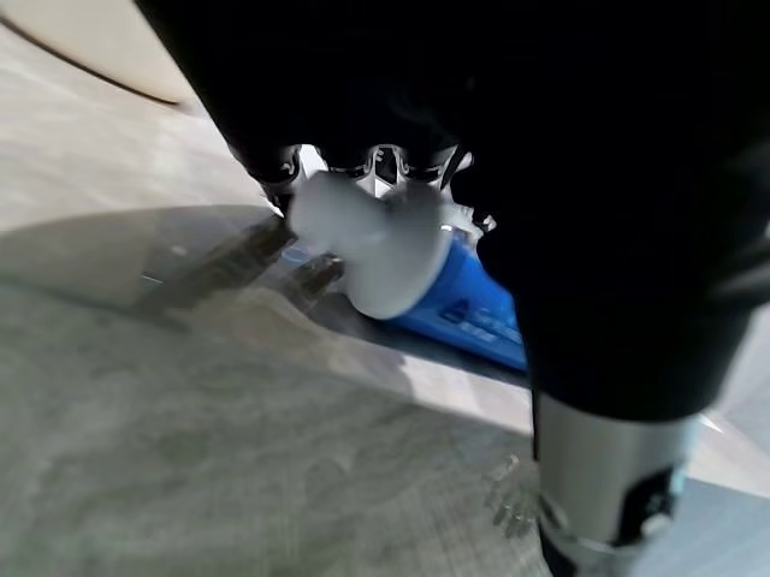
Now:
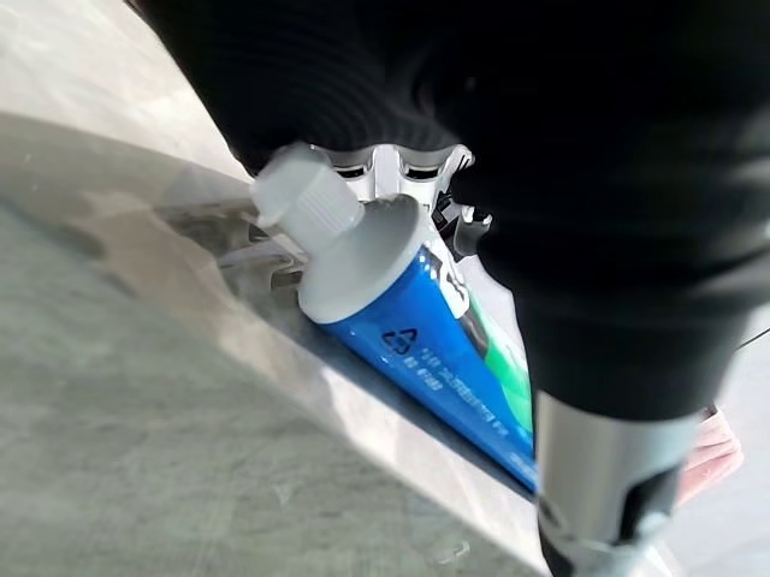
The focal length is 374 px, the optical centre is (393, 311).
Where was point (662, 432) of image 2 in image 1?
on the gripper
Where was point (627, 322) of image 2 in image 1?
on the gripper
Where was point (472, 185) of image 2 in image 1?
on the gripper
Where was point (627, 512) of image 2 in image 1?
on the gripper
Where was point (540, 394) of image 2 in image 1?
on the gripper
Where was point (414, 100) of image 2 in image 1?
on the gripper
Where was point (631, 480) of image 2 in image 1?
on the gripper
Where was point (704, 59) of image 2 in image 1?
on the gripper
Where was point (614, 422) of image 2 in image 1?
on the gripper
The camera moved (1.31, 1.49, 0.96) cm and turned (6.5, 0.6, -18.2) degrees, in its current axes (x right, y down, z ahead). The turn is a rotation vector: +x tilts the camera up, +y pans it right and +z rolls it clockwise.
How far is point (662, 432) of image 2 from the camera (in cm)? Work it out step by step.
In image 1: it moves with the camera, so can't triangulate
Depth by eye ≈ 6.5 cm
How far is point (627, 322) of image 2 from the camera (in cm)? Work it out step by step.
In image 1: it moves with the camera, so can't triangulate
Depth by eye ≈ 5.5 cm
